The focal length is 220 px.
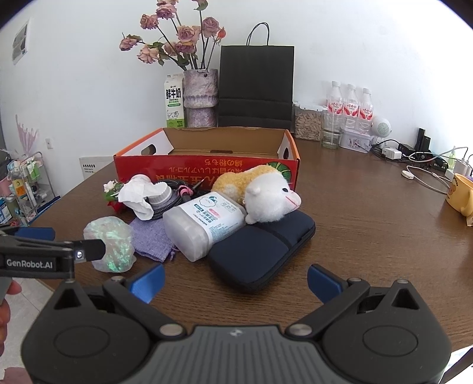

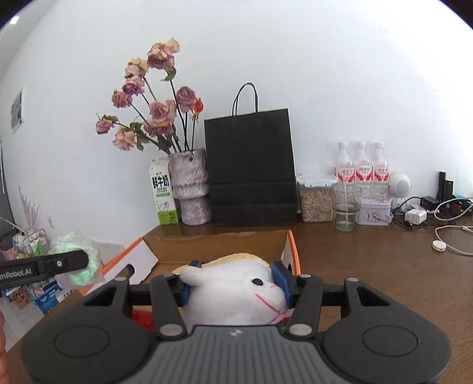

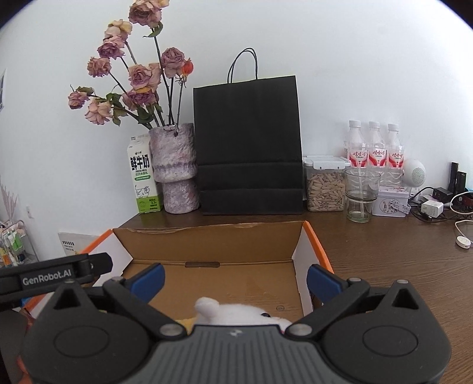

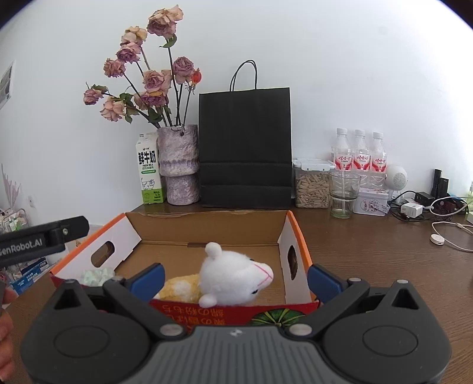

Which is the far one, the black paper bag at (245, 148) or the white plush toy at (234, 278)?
The black paper bag.
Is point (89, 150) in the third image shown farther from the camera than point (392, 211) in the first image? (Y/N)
Y.
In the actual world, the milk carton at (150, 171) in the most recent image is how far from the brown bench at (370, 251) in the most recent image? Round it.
About 64 cm.
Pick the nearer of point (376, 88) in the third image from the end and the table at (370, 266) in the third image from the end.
The table at (370, 266) in the third image from the end.
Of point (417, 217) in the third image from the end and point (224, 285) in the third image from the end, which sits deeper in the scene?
Point (417, 217) in the third image from the end.
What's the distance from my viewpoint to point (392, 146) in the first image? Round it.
About 68 cm.
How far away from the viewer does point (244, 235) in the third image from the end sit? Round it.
About 44 cm.
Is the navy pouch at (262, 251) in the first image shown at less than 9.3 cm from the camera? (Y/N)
N.
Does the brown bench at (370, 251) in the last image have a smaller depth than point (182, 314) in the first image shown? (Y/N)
N.
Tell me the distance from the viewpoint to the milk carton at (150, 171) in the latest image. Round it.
About 66 cm.
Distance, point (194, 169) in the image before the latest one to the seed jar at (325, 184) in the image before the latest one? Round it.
About 33 cm.
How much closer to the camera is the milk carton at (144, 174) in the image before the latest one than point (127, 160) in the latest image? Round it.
18 cm.
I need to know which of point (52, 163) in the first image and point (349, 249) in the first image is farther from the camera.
Point (52, 163) in the first image.
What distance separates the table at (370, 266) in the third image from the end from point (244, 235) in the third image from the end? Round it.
About 26 cm.
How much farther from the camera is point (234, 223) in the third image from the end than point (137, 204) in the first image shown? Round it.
37 cm.
